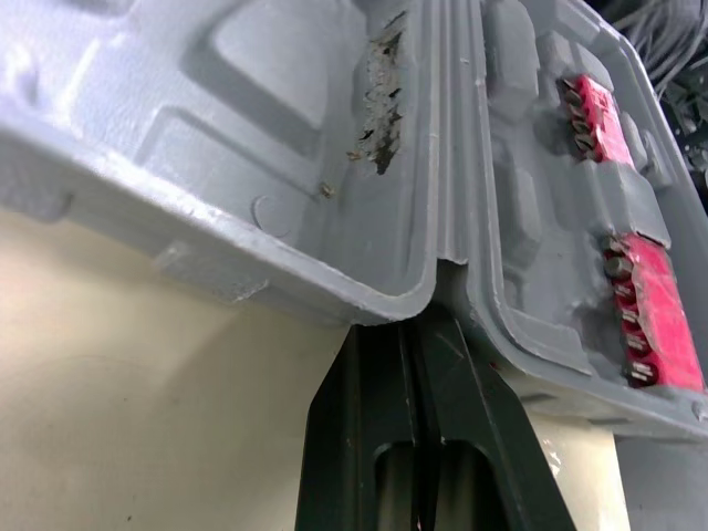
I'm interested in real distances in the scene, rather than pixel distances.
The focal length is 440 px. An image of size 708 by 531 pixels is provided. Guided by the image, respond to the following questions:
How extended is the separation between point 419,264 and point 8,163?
0.066 meters

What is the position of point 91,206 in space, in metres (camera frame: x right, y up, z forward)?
(-0.041, 0.009, 0.067)

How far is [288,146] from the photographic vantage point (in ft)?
0.341

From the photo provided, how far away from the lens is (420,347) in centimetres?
6.9

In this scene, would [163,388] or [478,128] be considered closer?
[163,388]

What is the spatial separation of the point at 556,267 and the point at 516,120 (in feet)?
0.183

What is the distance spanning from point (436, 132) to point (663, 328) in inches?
3.18

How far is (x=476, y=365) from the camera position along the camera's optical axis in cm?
6.8

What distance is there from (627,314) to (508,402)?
0.073m

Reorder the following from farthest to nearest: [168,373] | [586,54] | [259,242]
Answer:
[586,54] > [168,373] > [259,242]

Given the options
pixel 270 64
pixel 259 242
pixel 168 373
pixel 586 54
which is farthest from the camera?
pixel 586 54

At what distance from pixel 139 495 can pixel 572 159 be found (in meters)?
0.155

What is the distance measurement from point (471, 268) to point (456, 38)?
0.073m

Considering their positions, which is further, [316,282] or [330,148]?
[330,148]

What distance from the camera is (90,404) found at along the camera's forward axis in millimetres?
74

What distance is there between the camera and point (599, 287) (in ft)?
0.408

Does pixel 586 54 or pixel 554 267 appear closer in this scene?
pixel 554 267

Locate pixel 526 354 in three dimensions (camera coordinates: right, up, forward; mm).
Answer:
(31, -16, 80)

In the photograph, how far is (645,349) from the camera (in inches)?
4.37

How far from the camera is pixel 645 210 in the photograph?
0.136m

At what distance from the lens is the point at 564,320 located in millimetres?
119

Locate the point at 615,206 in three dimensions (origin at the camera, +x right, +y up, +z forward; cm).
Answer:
(8.0, 1.9, 13.4)

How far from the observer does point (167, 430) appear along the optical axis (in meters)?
0.081
